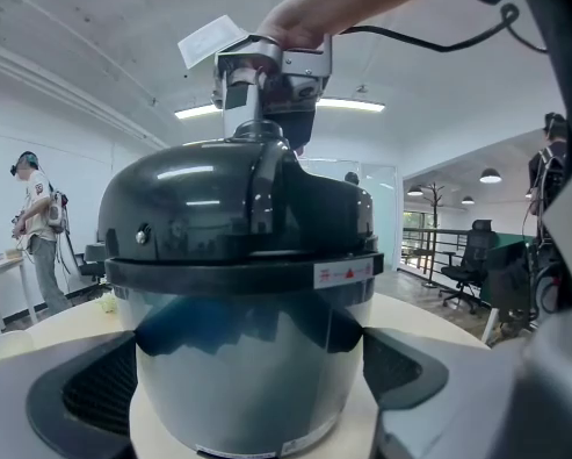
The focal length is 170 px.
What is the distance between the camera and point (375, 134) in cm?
385.1

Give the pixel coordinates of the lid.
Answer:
(229,206)

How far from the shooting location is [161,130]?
3264mm

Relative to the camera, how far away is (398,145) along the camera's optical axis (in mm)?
3874

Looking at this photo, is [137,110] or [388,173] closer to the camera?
[137,110]

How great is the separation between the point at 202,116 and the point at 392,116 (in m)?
4.605

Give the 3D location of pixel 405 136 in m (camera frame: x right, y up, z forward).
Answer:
(2.994, 2.335, 3.827)

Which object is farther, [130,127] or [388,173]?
[388,173]

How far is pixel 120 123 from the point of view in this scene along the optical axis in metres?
1.944

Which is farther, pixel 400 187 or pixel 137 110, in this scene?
pixel 400 187

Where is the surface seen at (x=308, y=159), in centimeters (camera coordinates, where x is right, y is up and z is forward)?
(51.1, 156.1, 387.2)

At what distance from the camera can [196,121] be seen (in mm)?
3650

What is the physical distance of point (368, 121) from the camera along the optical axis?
3.810 metres

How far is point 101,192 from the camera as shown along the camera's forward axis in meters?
2.008

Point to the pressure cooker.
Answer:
(246, 357)

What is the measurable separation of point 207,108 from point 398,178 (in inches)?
169.07

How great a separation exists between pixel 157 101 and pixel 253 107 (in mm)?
3361

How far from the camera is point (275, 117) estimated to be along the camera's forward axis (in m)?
0.198

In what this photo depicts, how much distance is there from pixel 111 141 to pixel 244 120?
4.046 metres
